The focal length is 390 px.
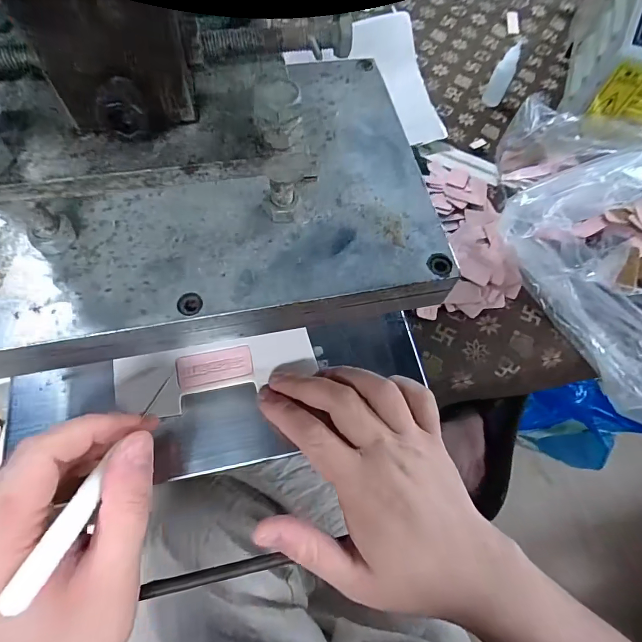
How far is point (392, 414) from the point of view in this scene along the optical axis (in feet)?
0.783

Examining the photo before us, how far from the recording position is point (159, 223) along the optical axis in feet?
0.687

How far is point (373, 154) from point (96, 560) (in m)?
0.254

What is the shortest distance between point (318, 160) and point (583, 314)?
0.298 m

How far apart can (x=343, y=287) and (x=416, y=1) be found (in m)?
0.590

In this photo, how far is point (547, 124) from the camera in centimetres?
40.9

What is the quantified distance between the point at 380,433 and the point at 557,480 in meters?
1.148

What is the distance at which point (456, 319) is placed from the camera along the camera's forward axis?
0.385 meters

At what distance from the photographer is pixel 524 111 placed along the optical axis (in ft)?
1.403

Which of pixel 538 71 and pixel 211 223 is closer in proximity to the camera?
pixel 211 223

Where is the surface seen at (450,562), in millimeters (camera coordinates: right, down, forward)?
(72, 133, 217)

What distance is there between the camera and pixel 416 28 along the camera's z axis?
553 millimetres

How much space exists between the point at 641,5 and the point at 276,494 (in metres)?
0.563

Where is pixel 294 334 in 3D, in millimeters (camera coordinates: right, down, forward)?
(-19, 10, 288)

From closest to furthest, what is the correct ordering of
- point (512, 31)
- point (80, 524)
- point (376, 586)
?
1. point (80, 524)
2. point (376, 586)
3. point (512, 31)

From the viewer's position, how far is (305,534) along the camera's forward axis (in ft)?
0.714

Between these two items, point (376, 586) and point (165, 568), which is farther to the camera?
point (165, 568)

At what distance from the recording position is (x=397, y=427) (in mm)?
238

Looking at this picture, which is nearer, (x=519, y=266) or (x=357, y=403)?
(x=357, y=403)

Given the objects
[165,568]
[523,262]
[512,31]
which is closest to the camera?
[165,568]

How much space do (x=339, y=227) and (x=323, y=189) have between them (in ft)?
0.091

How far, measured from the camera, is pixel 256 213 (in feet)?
0.696

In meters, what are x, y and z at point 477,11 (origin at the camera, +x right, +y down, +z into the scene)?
(0.222, -0.440, 0.560)
